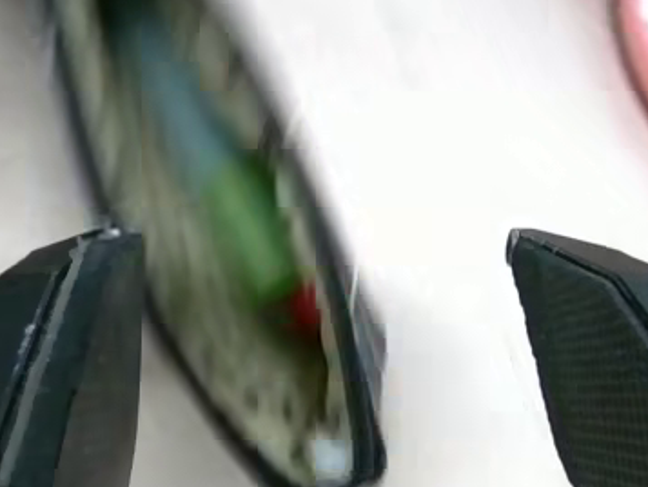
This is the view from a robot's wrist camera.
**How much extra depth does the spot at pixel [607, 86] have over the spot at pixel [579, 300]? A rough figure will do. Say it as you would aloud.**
Fifteen inches.

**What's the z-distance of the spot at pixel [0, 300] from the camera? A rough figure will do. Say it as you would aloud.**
Three inches.

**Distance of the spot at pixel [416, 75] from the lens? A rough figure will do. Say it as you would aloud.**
Fourteen inches.

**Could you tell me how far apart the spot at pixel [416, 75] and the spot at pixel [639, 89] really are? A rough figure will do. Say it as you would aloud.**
Nine inches.

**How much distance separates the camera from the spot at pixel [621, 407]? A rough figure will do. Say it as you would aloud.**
Three inches.

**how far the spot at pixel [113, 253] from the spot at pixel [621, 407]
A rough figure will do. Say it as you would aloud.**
Two inches.

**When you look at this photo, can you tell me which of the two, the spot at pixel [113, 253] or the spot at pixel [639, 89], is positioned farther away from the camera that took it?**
The spot at pixel [639, 89].

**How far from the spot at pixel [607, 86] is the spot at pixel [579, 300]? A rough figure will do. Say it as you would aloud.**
Seventeen inches.

